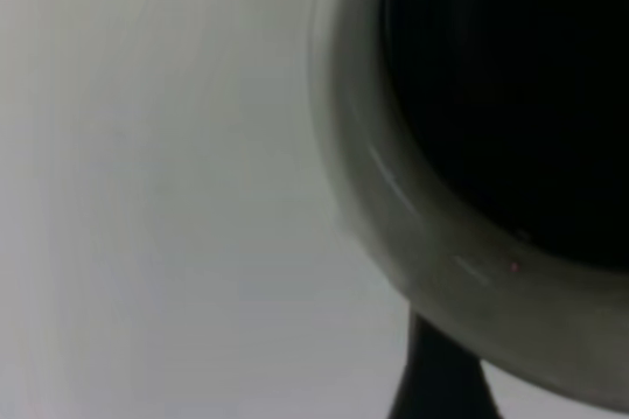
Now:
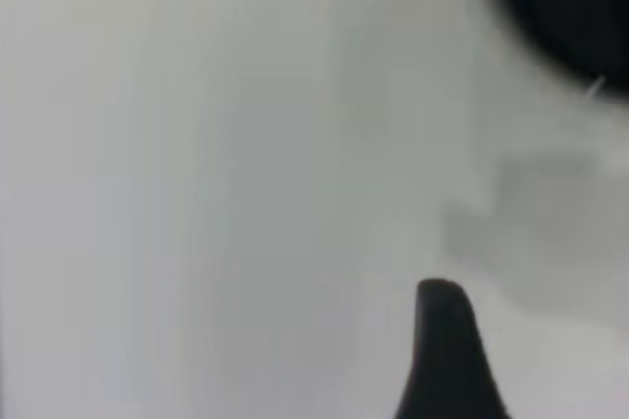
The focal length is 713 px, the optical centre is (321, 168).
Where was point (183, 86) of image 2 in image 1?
out of view
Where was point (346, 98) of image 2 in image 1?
out of view
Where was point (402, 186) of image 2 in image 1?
out of view
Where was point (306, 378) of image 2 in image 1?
out of view
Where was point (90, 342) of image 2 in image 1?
out of view
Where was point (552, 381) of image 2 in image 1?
out of view
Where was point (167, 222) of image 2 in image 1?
out of view
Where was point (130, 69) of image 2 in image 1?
out of view
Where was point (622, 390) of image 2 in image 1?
out of view
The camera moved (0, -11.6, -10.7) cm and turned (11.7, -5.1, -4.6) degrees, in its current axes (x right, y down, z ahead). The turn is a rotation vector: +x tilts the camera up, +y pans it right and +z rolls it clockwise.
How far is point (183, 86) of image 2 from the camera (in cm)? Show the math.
Match in image 1: out of view, so can't triangulate
Depth by eye ≈ 31.3 cm
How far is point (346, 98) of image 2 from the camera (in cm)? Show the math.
Match in image 1: out of view, so can't triangulate
Depth by eye ≈ 27.7 cm
